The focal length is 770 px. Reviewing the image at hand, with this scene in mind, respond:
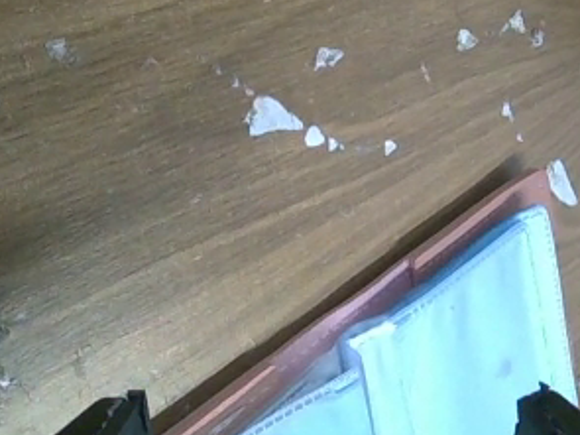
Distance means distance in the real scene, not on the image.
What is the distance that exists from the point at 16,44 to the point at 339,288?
0.08 metres

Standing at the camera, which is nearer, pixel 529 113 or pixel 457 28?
pixel 457 28

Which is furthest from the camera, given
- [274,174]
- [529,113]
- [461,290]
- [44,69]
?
[529,113]

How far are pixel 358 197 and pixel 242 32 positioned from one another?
0.04m

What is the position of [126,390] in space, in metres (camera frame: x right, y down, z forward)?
(-0.026, 0.028, 0.127)

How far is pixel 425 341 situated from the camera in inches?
6.53

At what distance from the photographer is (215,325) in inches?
5.44

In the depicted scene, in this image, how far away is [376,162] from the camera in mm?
165

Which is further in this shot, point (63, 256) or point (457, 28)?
point (457, 28)

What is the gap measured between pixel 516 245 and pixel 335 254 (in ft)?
0.17

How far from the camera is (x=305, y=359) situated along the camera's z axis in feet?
0.49

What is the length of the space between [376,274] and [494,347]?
0.04 metres

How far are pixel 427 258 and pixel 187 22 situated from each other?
0.08 meters

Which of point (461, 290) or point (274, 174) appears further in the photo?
point (461, 290)

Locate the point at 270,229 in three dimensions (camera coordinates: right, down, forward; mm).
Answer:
(-4, 2, 145)

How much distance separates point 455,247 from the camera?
7.06 inches

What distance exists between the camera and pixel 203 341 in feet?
0.45

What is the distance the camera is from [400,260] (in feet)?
0.56

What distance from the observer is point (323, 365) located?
15.2 centimetres

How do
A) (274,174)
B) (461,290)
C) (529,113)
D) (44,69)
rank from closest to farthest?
1. (44,69)
2. (274,174)
3. (461,290)
4. (529,113)

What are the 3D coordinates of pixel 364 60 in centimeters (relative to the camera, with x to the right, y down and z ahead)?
(1.6, -3.3, 15.9)

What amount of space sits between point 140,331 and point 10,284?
24 millimetres

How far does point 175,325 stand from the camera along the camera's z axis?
132 millimetres
